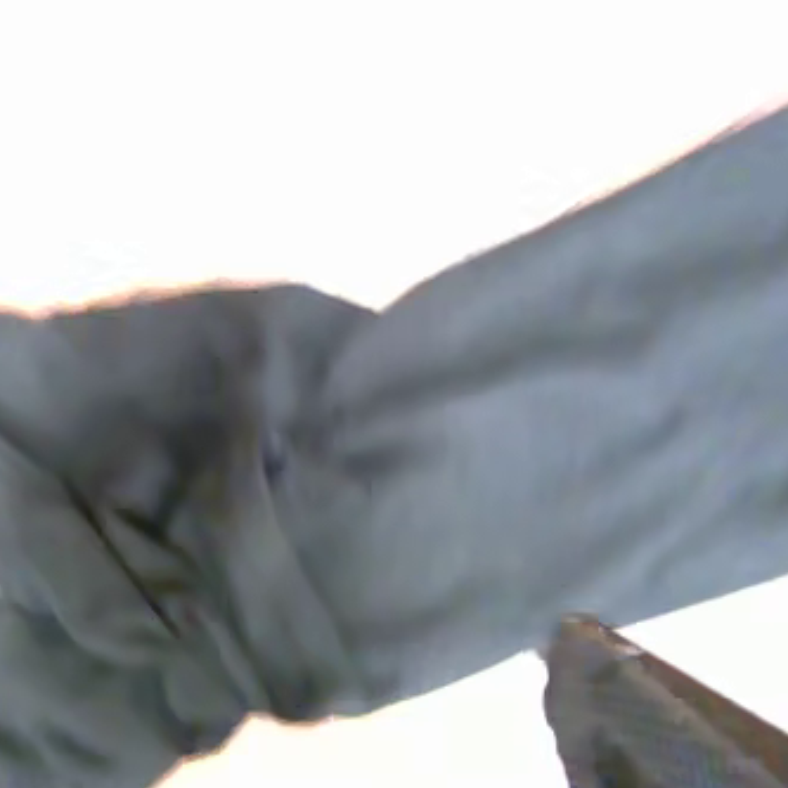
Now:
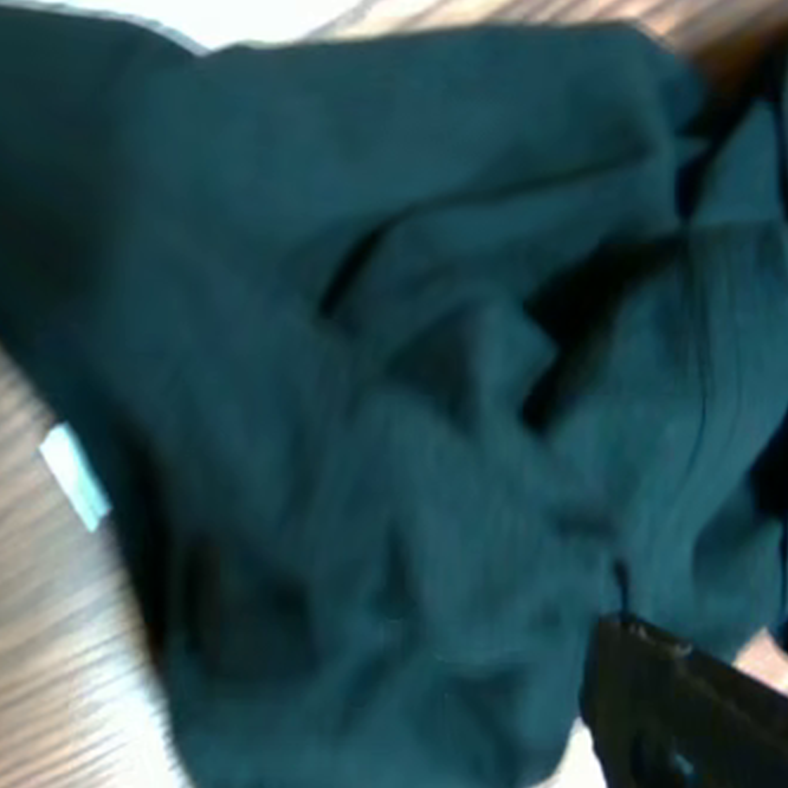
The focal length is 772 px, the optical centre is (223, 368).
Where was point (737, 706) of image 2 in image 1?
on the gripper
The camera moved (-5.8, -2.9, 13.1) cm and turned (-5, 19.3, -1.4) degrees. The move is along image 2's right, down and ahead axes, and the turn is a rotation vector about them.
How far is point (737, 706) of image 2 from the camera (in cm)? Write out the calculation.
In image 1: it moves with the camera, so can't triangulate
Estimated depth: about 6.9 cm
